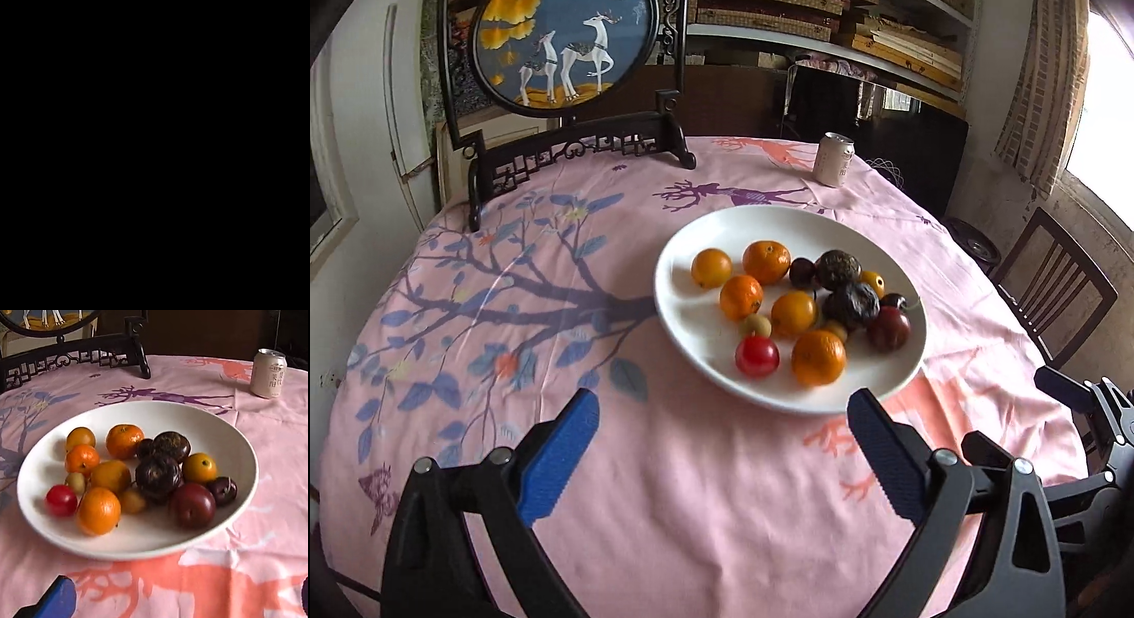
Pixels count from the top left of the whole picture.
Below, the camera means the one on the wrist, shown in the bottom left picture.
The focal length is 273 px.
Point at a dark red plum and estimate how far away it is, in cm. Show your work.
Location: (191, 505)
Edges: (174, 516), (213, 496)
Apparent span = sqrt((213 - 174)^2 + (516 - 496)^2) = 44 px
True span: about 3.6 cm
Depth = focal length * true span / apparent span = 273 * 3.6 / 44 = 22.3 cm
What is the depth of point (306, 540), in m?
0.242
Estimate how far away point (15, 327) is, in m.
0.410
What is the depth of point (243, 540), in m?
0.243
